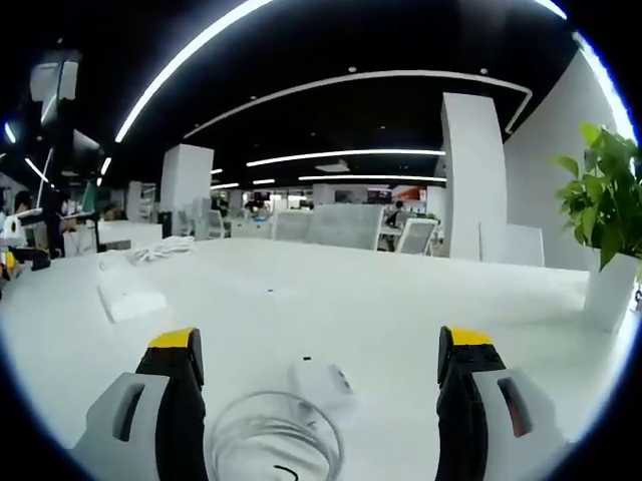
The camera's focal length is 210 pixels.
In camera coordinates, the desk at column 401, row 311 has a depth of 30.2 cm.
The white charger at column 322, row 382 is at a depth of 10.8 cm.
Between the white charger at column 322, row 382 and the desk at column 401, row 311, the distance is 23.4 cm.
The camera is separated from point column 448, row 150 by 214.1 cm.
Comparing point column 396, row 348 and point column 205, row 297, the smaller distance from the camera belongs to point column 396, row 348.
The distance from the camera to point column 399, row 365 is 17.6 cm.
